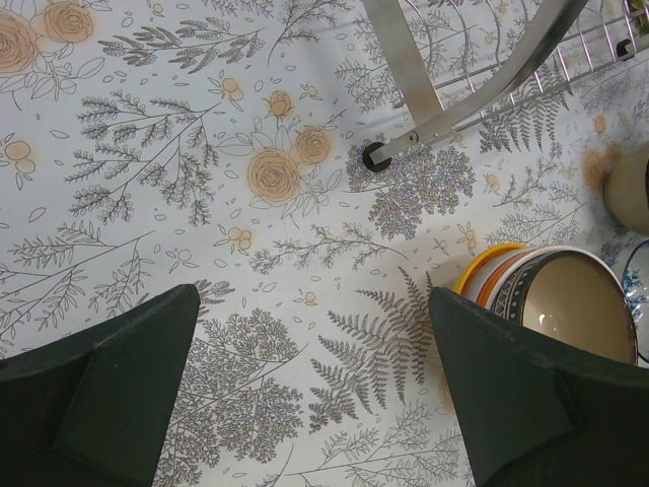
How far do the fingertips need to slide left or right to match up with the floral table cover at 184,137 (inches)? left: 3.5 inches
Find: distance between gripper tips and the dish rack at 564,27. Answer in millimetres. 156 millimetres
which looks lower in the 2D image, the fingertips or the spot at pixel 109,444 the spot at pixel 109,444
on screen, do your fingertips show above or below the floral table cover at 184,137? below
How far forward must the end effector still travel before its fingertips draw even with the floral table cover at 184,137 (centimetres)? 14.8 centimetres
